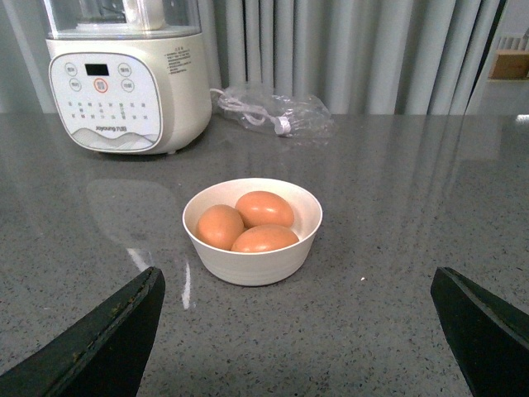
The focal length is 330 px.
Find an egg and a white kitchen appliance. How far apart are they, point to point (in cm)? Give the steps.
Egg: pixel (259, 207), depth ~ 29.7 cm
White kitchen appliance: pixel (129, 83), depth ~ 40.7 cm
Gap across the image ~ 22.4 cm
Depth gap = 40.7 - 29.7 = 11.0 cm
Straight-line distance = sqrt(gap across the image**2 + depth gap**2) = sqrt(22.4**2 + 11.0**2) = 25.0 cm
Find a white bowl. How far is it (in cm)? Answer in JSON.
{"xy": [235, 268], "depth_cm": 24.2}
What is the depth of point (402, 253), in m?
0.30
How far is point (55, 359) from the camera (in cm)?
6.3
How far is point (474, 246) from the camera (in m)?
0.31
